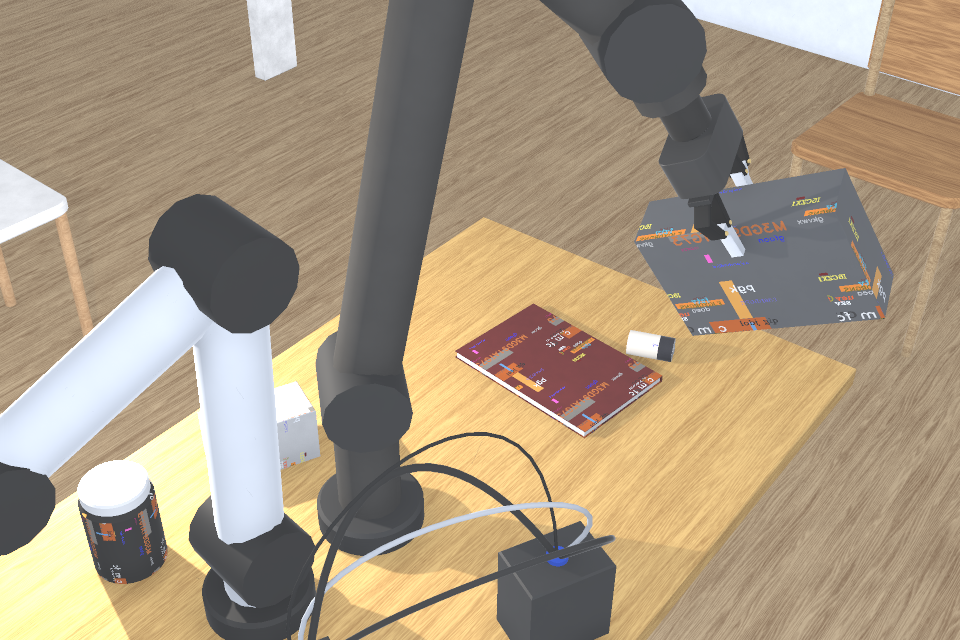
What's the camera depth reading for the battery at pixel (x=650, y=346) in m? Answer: From the viewpoint of this photo, the battery at pixel (x=650, y=346) is 1.55 metres away.
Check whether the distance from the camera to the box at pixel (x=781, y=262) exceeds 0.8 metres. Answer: Yep.
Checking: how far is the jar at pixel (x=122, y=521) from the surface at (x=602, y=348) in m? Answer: Straight-line distance, the jar at pixel (x=122, y=521) to the surface at (x=602, y=348): 0.67 metres.
